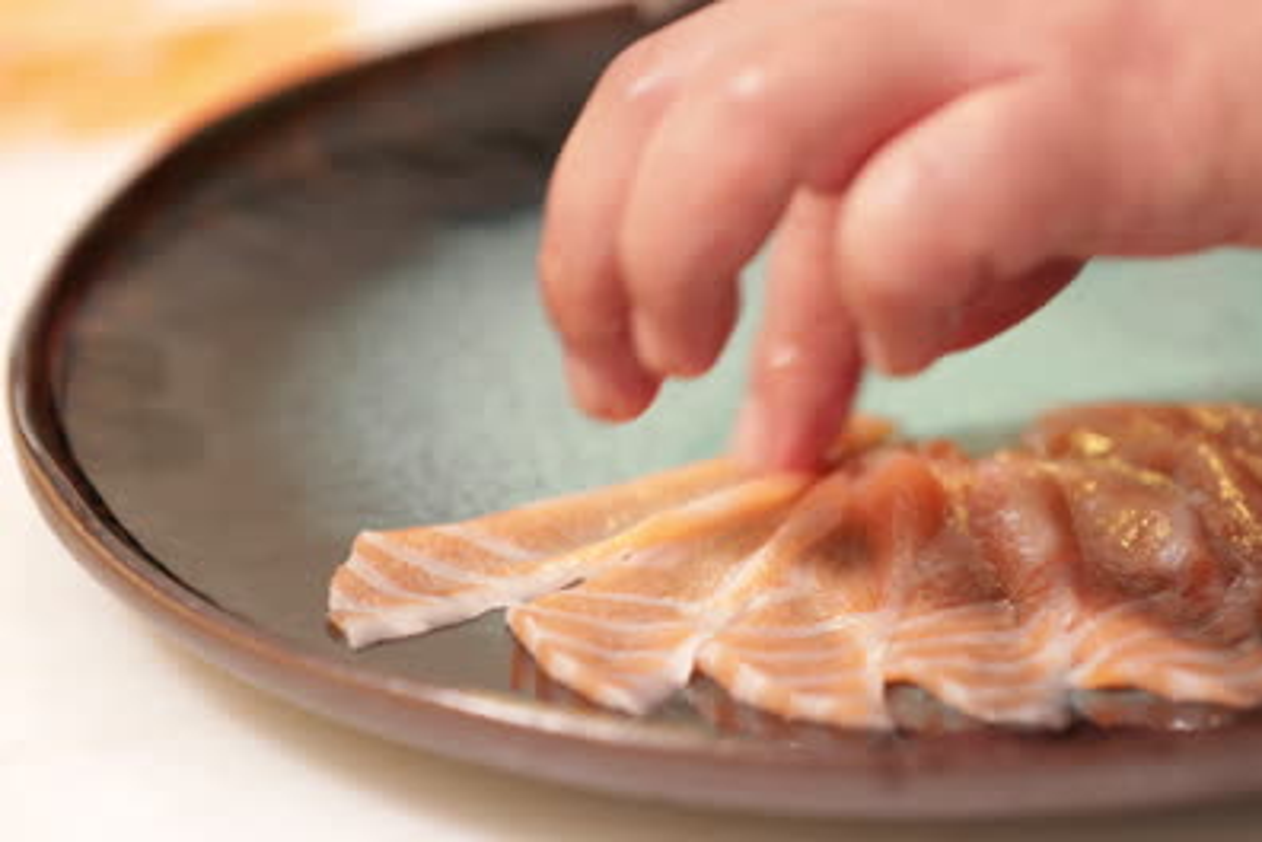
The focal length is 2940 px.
Q1. How far is the raw salmon slice near (533, 546) from me, looking through this camera? Answer in cm. Answer in JSON.
A1. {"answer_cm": 40.3}

